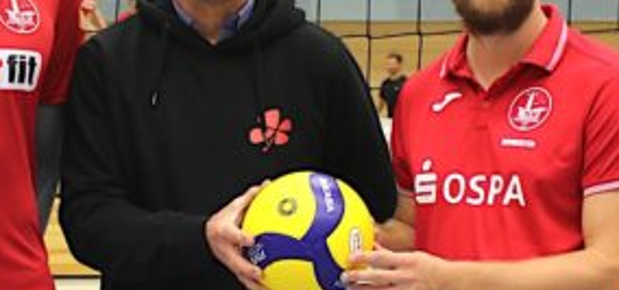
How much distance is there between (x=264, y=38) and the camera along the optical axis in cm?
235

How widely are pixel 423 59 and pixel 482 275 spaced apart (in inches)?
502

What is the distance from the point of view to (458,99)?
2.31 m

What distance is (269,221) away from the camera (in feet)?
6.96

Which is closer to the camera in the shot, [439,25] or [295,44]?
[295,44]

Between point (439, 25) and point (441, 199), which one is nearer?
point (441, 199)

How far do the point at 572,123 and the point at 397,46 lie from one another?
12.5m

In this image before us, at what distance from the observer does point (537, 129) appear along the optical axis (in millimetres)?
2212

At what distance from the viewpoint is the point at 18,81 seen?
240cm

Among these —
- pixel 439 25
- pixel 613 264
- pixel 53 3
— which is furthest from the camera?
pixel 439 25

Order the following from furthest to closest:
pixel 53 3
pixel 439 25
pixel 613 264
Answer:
pixel 439 25 → pixel 53 3 → pixel 613 264

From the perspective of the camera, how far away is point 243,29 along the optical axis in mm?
2342

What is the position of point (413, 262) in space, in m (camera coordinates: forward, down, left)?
(2.06, 0.18, -0.15)

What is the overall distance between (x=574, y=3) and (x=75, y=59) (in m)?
12.8

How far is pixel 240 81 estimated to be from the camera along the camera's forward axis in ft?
7.66

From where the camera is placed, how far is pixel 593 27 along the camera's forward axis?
47.4 feet

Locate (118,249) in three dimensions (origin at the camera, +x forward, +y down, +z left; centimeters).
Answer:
(221, 17, 30)

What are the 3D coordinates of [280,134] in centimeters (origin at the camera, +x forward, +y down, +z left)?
(232, -2, 5)

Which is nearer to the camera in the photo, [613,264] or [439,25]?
[613,264]

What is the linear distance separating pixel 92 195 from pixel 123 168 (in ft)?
0.24

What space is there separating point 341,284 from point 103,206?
428 millimetres

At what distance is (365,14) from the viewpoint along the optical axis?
48.3 feet

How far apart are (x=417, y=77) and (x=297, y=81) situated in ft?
0.74
